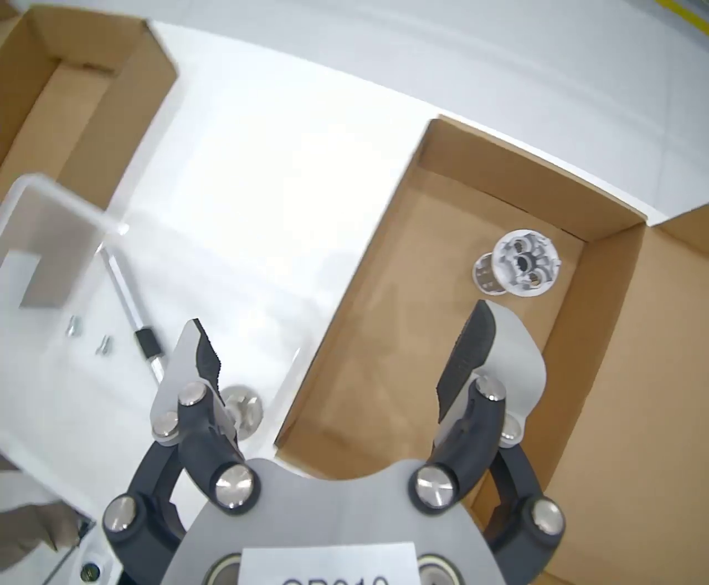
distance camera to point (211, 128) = 315mm
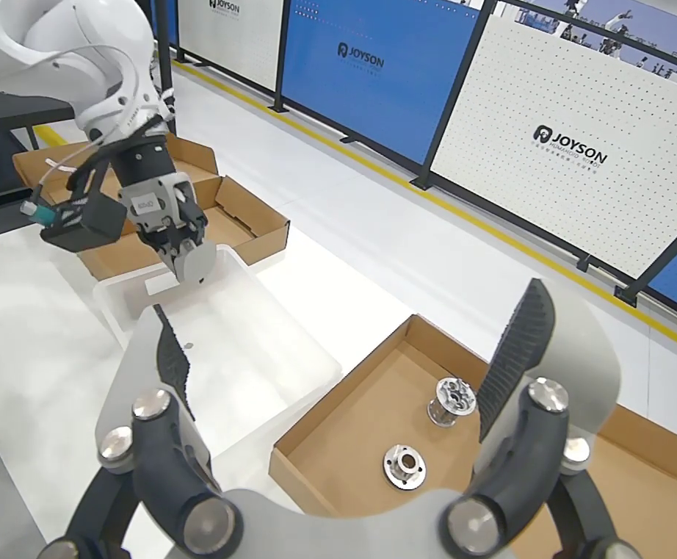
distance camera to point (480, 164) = 1949mm
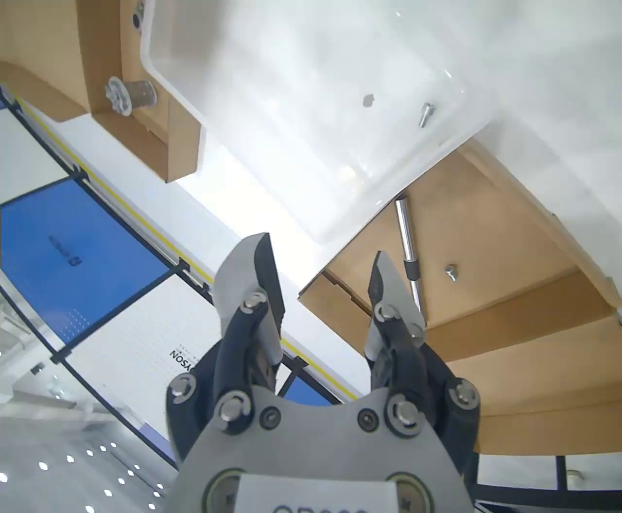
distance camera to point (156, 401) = 1431mm
